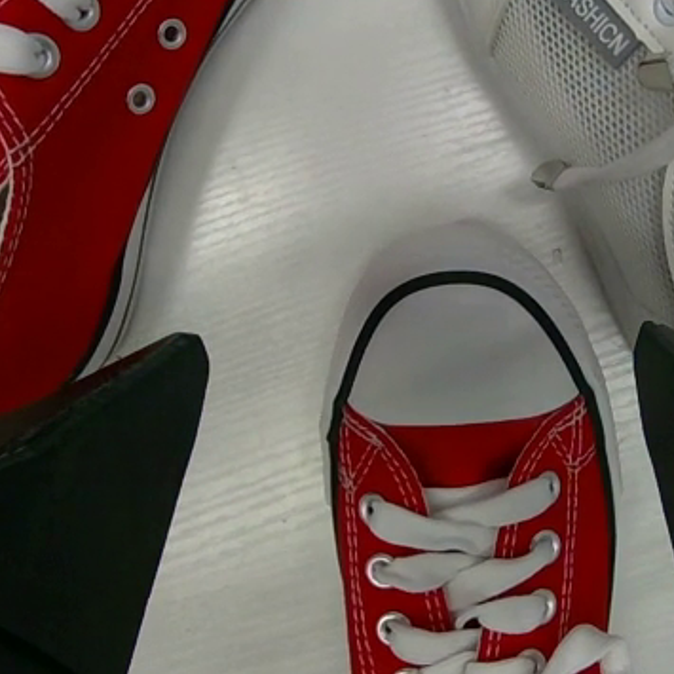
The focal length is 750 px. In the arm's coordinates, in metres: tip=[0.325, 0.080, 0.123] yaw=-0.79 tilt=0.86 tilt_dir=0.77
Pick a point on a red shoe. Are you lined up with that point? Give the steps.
Red shoe: at (469, 492)
Spot straight below the gripper: (422, 318)
Error right in the image ≈ 0.012 m
Error up in the image ≈ -0.049 m
Image right, in the arm's axes = (cos(yaw), sin(yaw)) = (cos(-0.79), sin(-0.79)) = (0.704, -0.710)
Image up, in the arm's axes = (-sin(yaw), cos(yaw)) = (0.710, 0.704)
Move = error right · image right + error up · image up = 0.012 · (0.704, -0.710) + (-0.049) · (0.710, 0.704) = (-0.026, -0.043) m
Target = tip + move = (0.325, 0.080) + (-0.026, -0.043) = (0.299, 0.037) m
Length of the move = √((-0.026)² + (-0.043)²) = 0.050 m
Lined up (within 0.02 m)? 0.050 ≥ 0.02, so no
